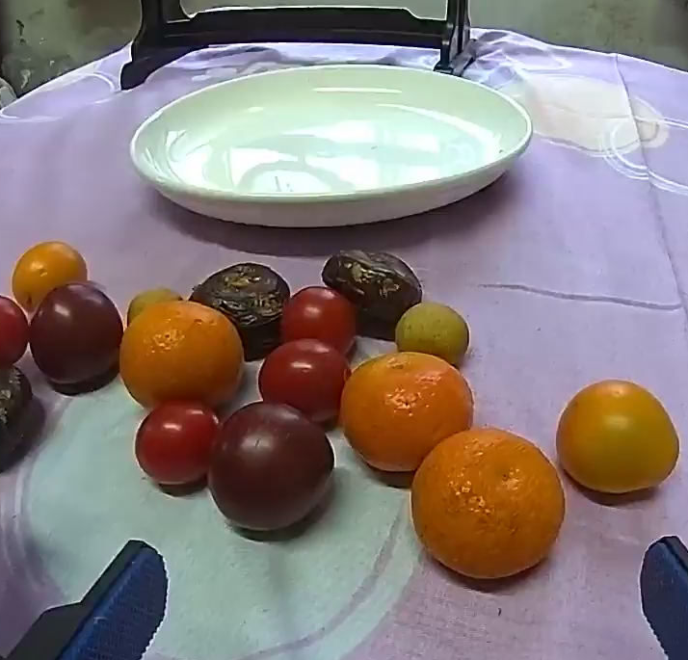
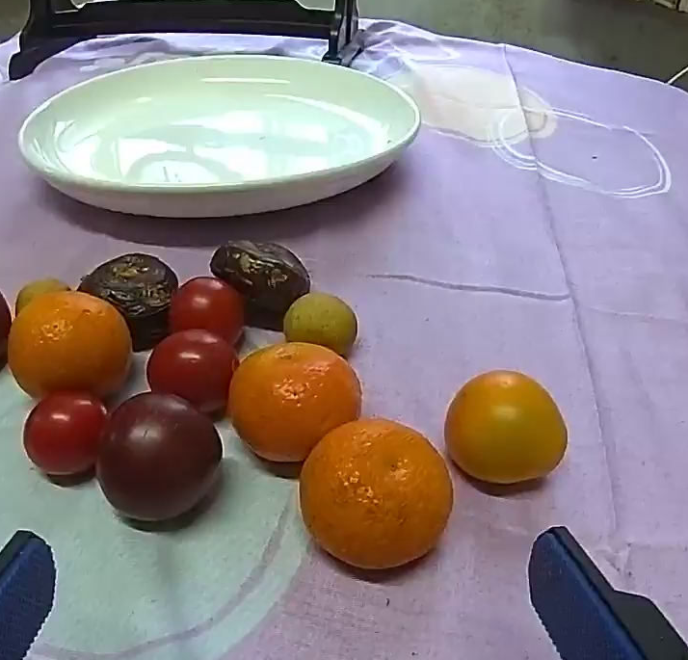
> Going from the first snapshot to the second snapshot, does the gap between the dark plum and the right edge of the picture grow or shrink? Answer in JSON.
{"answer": "grow"}
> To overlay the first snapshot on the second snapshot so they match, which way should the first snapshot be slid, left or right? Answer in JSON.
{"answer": "left"}
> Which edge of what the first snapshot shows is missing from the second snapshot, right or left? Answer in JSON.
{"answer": "left"}
